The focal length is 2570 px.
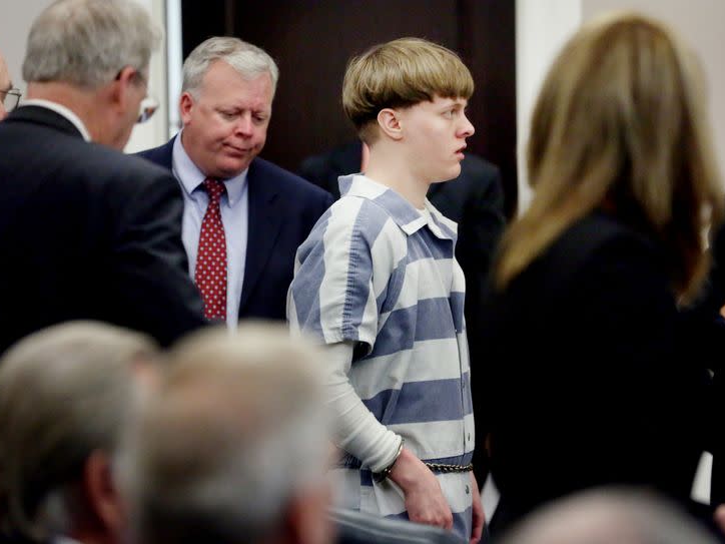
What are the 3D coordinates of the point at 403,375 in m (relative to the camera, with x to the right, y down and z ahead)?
(0.08, 0.21, 5.22)

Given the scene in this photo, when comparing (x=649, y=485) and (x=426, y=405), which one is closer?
(x=649, y=485)

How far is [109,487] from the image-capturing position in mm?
2758

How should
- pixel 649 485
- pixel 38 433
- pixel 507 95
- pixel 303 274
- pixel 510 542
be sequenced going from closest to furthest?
pixel 510 542, pixel 38 433, pixel 649 485, pixel 303 274, pixel 507 95

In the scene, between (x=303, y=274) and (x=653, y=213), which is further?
(x=303, y=274)

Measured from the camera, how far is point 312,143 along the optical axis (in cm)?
1004

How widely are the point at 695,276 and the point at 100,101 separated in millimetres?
1507

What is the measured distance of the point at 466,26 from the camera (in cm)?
1002

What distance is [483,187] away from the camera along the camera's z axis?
8.65 meters

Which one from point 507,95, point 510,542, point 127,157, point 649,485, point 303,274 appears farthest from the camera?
point 507,95

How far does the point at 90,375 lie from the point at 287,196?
12.8ft

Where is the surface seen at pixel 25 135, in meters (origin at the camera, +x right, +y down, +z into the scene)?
(-0.59, -0.24, 4.50)

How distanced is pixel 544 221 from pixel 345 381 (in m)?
1.79

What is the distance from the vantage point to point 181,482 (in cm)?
212

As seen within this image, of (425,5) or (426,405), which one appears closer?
(426,405)

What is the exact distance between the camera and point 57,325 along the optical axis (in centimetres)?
433

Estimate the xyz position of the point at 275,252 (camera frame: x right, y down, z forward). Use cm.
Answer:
(-22, -5, 643)

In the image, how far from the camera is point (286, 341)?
7.66 feet

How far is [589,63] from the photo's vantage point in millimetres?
3367

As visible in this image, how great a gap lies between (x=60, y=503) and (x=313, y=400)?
0.56 metres

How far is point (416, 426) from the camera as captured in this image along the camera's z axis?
5.25 m

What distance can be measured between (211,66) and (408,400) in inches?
69.7

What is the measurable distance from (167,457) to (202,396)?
0.07m
